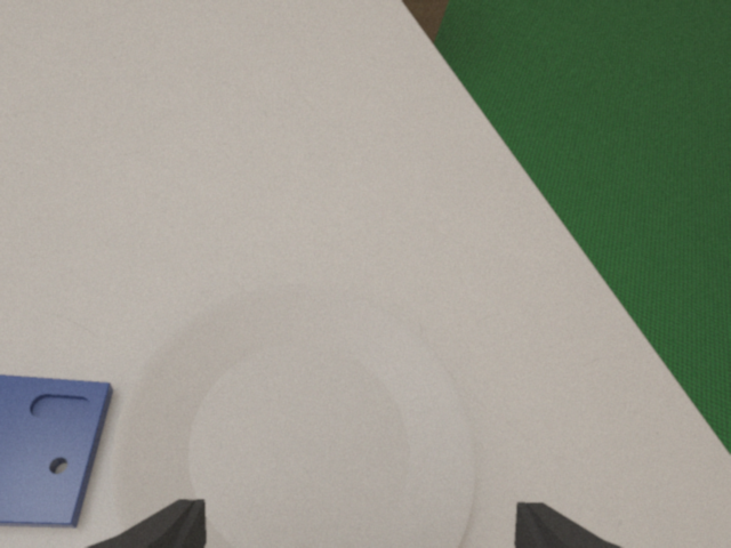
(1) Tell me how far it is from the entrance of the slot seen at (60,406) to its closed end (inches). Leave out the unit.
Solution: 0.2
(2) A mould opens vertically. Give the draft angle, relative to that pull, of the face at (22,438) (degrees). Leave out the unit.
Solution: 90
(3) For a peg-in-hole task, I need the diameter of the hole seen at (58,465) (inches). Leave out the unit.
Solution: 0.3
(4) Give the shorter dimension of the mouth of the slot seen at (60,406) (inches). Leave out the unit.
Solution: 0.5
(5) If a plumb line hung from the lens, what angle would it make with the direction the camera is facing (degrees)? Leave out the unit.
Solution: 36
